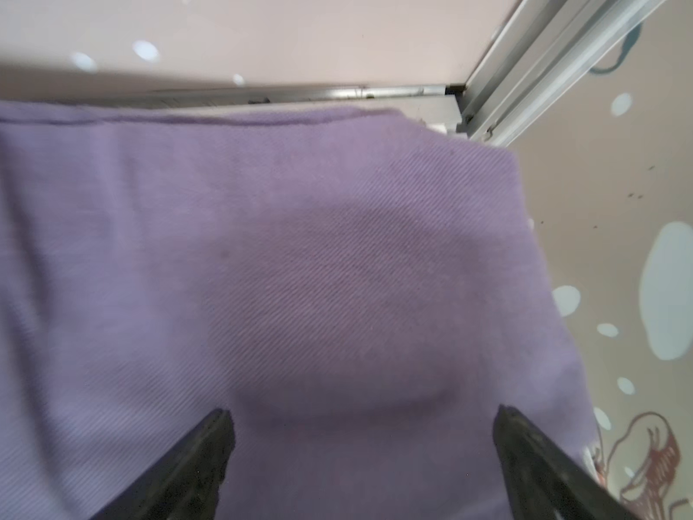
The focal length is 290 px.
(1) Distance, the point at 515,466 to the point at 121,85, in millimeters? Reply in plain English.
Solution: The segment joining the point at 515,466 and the point at 121,85 has a length of 237mm.
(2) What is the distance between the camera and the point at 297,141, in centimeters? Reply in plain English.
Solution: In this image, the depth of the point at 297,141 is roughly 10.9cm.
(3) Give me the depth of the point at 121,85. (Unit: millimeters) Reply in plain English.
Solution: The range from the camera to the point at 121,85 is 164mm.
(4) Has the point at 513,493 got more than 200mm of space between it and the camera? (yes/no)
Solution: no
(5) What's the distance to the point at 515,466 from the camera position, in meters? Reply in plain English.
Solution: Measured from the camera, the point at 515,466 is 0.082m away.
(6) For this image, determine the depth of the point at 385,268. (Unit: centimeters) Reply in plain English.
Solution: The point at 385,268 sits 10.1cm from the camera.
